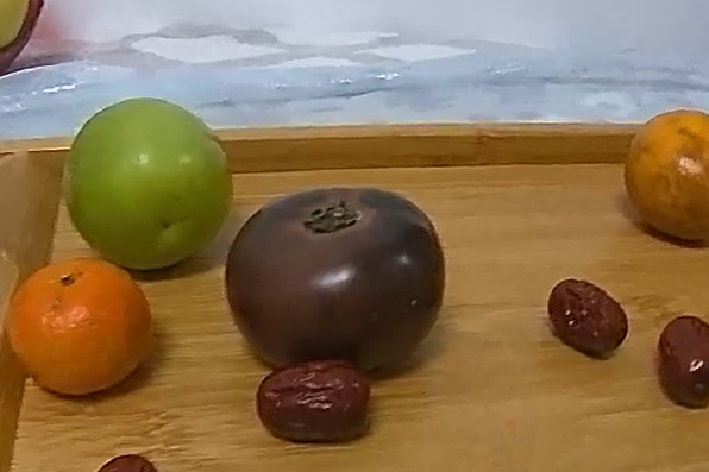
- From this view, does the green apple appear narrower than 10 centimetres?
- Yes.
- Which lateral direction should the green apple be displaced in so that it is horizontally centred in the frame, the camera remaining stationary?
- Right.
